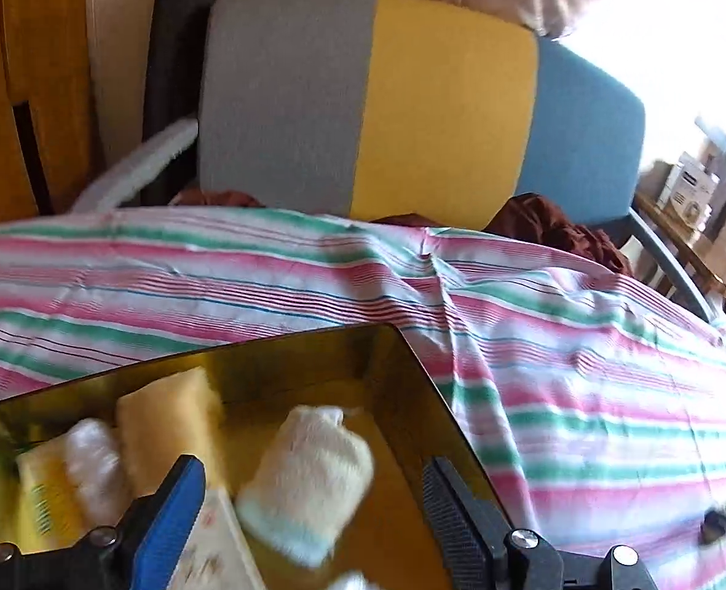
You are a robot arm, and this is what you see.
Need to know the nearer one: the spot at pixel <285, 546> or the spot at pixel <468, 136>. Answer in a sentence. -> The spot at pixel <285, 546> and the spot at pixel <468, 136> differ in depth, and the closer of them is the spot at pixel <285, 546>.
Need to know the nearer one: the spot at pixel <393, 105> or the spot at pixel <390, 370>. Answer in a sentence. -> The spot at pixel <393, 105> and the spot at pixel <390, 370> differ in depth, and the closer of them is the spot at pixel <390, 370>.
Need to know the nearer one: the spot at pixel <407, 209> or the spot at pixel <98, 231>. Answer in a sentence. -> The spot at pixel <407, 209> and the spot at pixel <98, 231> differ in depth, and the closer of them is the spot at pixel <98, 231>.
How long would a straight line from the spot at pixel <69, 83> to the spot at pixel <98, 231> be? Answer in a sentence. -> The spot at pixel <69, 83> and the spot at pixel <98, 231> are 0.896 m apart.
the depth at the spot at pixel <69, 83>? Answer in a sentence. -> In this image, the depth of the spot at pixel <69, 83> is roughly 0.741 m.
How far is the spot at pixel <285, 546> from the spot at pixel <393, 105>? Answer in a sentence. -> The actual distance between the spot at pixel <285, 546> and the spot at pixel <393, 105> is close to 0.823 m.
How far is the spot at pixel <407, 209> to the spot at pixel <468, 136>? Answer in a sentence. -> Measured in 3D, the distance from the spot at pixel <407, 209> to the spot at pixel <468, 136> is 0.228 m.
